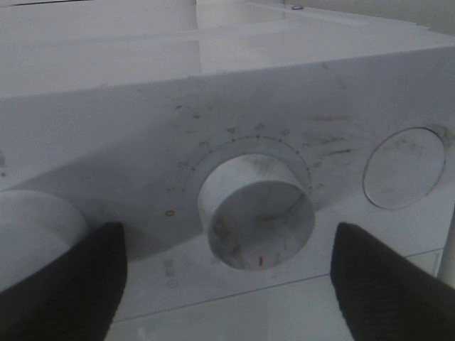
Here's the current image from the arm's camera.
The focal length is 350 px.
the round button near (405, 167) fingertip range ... 7.7 cm
